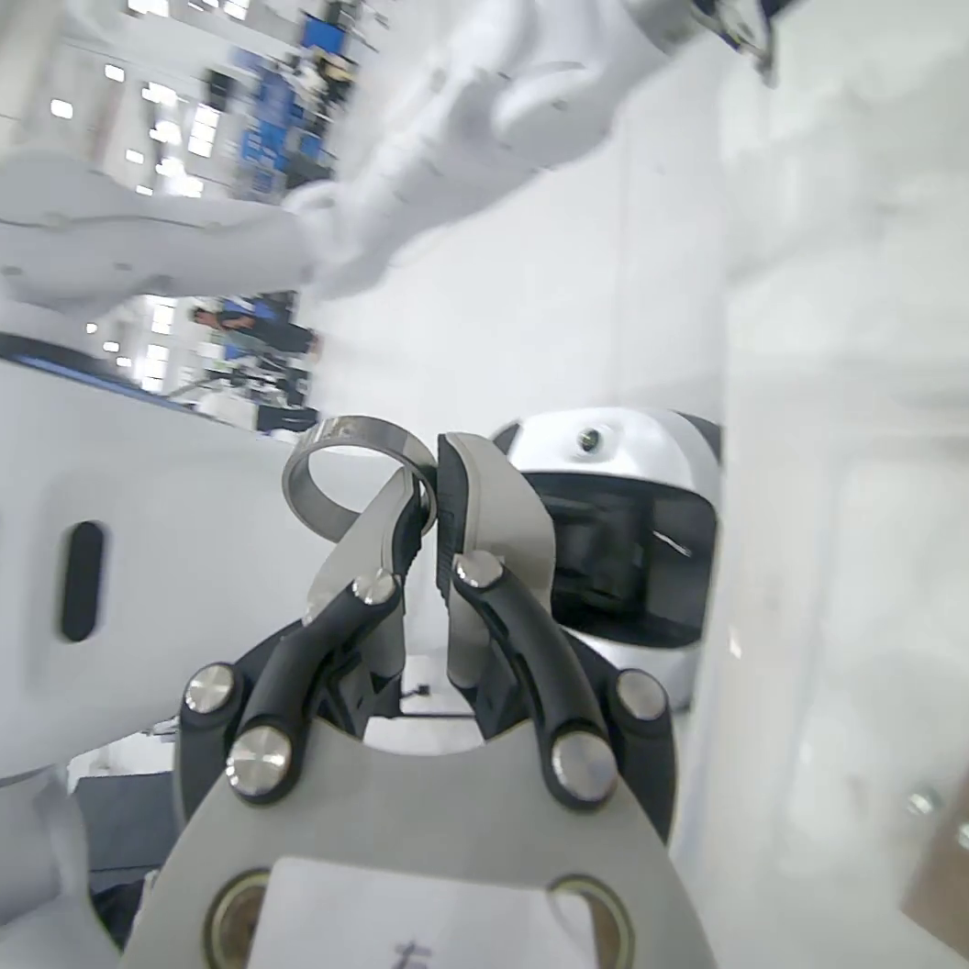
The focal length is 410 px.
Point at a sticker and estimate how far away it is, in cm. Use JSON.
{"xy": [323, 917], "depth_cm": 4.4}
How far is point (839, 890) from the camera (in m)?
0.213
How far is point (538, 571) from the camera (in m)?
0.096
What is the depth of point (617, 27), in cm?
20.8
